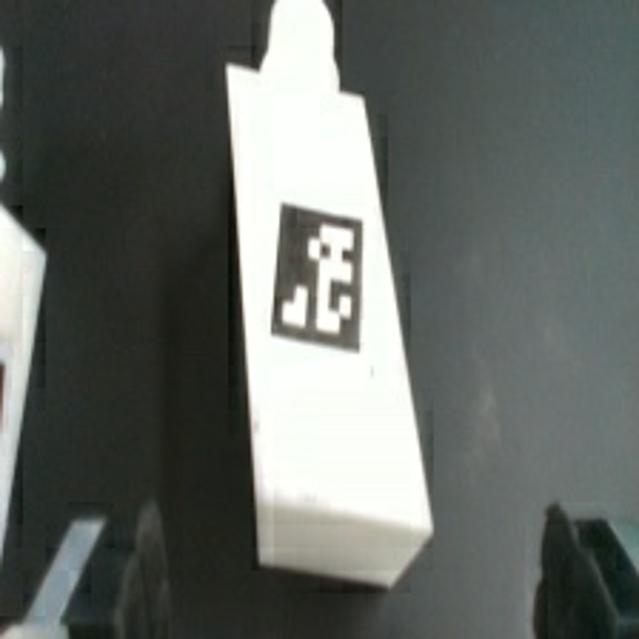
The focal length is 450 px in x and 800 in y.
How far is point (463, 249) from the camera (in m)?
0.148
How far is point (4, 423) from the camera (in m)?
0.114
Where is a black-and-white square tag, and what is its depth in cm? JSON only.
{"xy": [318, 280], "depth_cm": 10.1}
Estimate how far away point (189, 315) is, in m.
0.132
